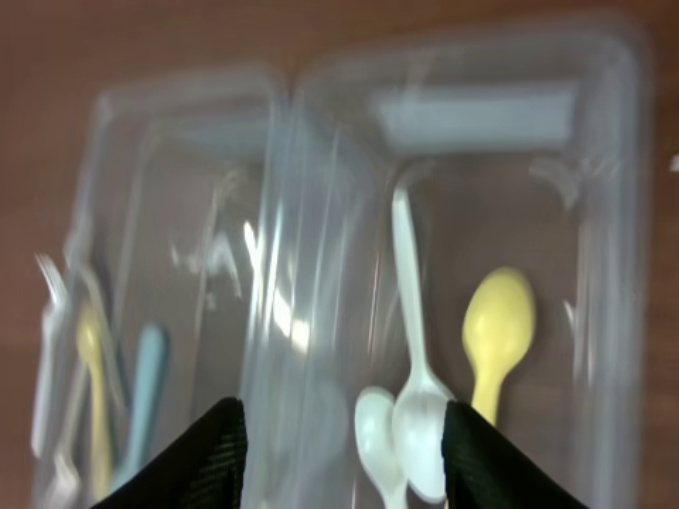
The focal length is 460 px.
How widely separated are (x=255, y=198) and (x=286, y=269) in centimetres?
5.8

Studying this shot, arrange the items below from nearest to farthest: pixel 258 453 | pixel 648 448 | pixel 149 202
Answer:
pixel 648 448 < pixel 258 453 < pixel 149 202

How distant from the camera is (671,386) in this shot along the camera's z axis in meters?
0.21

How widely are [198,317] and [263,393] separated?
0.08m

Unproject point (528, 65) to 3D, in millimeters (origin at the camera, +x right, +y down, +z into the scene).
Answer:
(76, -76, 184)

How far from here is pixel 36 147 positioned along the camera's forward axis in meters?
0.45

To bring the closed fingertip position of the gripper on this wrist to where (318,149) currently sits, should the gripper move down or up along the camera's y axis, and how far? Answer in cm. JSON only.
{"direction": "up", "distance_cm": 8.6}

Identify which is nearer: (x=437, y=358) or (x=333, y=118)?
(x=333, y=118)

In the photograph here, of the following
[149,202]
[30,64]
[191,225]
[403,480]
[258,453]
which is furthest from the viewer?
[30,64]

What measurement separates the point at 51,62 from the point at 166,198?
0.23 metres

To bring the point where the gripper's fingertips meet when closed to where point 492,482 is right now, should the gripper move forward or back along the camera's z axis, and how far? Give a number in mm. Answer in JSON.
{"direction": "back", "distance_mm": 30}

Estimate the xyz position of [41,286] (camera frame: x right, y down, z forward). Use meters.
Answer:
(-0.271, 0.029, 0.418)

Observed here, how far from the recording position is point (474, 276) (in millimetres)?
255

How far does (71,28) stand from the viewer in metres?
0.46

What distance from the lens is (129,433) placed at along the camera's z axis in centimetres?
34.9

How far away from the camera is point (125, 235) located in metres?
0.38

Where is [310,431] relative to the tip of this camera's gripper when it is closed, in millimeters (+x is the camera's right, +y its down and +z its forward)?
(-19, 76, 191)

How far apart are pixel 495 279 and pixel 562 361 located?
5.2cm

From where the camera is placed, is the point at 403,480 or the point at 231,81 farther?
the point at 231,81

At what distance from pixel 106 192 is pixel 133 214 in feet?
0.14

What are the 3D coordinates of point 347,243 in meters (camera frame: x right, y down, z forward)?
(0.005, -0.007, 0.292)

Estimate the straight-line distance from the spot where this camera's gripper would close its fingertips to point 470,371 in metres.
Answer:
0.17

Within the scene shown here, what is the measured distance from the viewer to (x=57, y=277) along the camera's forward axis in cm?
40.9

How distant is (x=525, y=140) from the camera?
0.801 ft

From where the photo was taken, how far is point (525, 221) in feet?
0.81

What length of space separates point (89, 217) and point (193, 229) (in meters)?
0.12

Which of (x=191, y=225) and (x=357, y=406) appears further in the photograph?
(x=191, y=225)
